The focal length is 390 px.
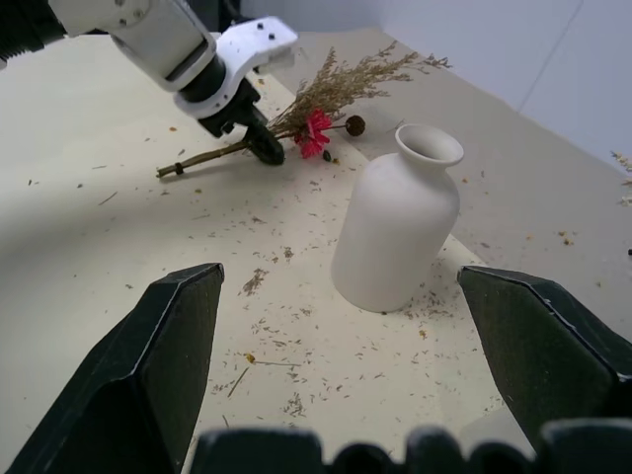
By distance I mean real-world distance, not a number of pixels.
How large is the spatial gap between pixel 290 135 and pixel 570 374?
0.401 meters

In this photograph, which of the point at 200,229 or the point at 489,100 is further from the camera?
the point at 489,100

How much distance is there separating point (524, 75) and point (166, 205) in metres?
0.626

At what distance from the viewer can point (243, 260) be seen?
32.0cm

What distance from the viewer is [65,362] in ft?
0.772

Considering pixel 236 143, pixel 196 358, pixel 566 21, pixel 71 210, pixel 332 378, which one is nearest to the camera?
pixel 196 358

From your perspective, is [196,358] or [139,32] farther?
[139,32]

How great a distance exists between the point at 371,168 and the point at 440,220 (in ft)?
0.191

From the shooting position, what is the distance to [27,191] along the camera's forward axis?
12.96 inches

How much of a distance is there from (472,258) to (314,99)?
0.236 metres

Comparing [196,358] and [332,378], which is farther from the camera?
[332,378]

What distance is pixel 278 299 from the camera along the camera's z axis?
0.299 meters

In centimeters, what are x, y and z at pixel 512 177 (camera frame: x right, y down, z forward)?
(26.2, -7.8, 50.3)

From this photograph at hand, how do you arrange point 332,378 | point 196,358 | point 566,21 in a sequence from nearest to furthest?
point 196,358
point 332,378
point 566,21

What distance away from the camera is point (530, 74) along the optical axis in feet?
2.101

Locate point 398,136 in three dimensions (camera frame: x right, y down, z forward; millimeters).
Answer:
(55, -64, 245)

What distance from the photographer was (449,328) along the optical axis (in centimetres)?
31.0

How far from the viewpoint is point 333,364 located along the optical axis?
10.60 inches

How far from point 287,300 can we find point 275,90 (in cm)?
35.9

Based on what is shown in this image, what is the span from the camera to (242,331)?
274 millimetres

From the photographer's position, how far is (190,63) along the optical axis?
301 mm

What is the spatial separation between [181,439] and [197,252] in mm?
256

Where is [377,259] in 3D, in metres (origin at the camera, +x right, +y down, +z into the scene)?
(0.047, 0.015, 0.273)
